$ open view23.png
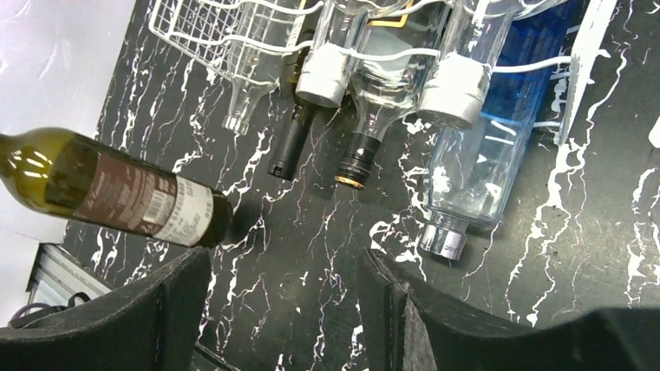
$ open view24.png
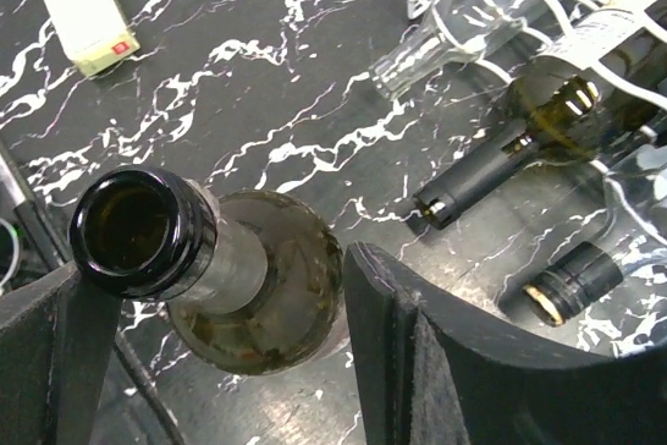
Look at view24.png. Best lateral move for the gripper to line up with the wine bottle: right.
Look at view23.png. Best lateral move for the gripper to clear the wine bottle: right.
